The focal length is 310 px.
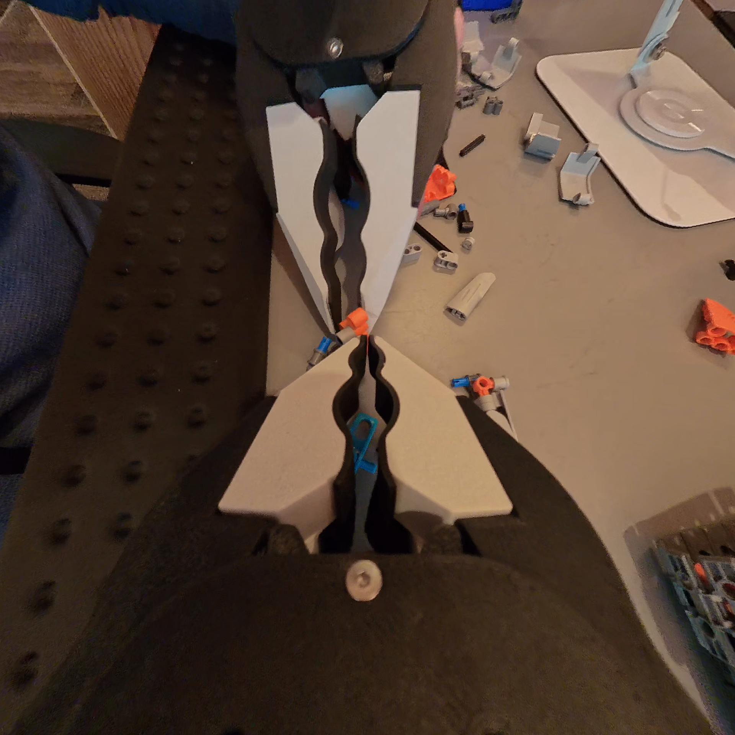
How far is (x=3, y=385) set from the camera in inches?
6.39

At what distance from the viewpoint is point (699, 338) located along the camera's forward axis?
195mm

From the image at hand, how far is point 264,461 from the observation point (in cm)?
7.4

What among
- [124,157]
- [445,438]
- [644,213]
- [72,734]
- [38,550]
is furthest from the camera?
[644,213]

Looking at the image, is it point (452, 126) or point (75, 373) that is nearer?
point (75, 373)

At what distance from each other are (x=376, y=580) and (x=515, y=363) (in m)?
0.166

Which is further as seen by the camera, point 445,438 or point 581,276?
point 581,276

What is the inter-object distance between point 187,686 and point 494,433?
75 millimetres

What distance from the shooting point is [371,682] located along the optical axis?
0.130ft

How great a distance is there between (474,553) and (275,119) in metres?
0.172

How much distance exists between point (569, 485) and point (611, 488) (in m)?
0.023

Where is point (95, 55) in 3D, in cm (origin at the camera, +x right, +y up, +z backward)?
(-43.5, 49.9, -49.3)

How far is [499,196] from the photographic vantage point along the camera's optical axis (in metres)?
0.238

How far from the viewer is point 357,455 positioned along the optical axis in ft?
0.526

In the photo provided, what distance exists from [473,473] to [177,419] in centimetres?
13.3

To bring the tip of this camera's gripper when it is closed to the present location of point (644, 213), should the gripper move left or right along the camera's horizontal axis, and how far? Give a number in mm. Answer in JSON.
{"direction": "right", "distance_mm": 216}

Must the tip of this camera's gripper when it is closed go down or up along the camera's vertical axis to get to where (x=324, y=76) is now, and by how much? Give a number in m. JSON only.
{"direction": "up", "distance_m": 0.107}

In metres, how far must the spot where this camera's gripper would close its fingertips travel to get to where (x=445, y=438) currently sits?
0.082

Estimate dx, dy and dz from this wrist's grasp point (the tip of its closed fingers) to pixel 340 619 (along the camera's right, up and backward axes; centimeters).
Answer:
(-0.4, -5.2, 10.7)

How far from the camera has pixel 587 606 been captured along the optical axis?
50mm

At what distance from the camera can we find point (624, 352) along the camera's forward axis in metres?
0.194

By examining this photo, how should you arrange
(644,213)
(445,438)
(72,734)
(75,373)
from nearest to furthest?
(72,734) < (445,438) < (75,373) < (644,213)

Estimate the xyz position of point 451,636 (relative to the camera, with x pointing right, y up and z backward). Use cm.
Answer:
(1.2, -3.8, -4.4)

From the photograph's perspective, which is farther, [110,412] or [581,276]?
[581,276]

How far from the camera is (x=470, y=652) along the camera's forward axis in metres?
0.042

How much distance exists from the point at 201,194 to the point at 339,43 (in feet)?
0.396

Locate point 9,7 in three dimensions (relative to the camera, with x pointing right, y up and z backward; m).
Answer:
(-1.921, 1.934, -1.654)
